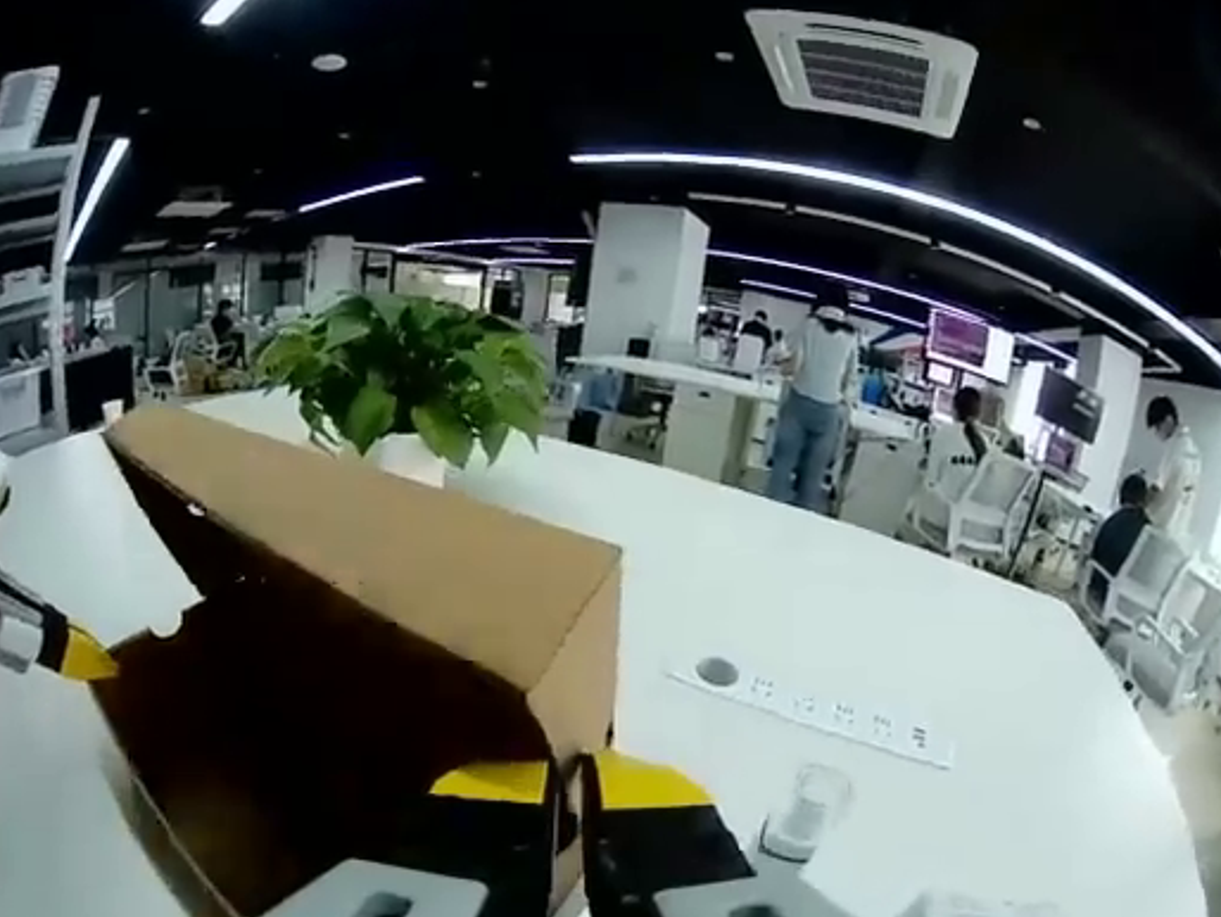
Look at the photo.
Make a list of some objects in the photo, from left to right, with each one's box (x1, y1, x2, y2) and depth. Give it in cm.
- white office chair: [143, 330, 197, 399], 382.1 cm
- green potted plant: [254, 295, 546, 485], 54.2 cm
- white office chair: [732, 335, 765, 375], 505.3 cm
- white office chair: [907, 449, 1038, 561], 191.6 cm
- computer monitor: [924, 309, 1014, 385], 220.4 cm

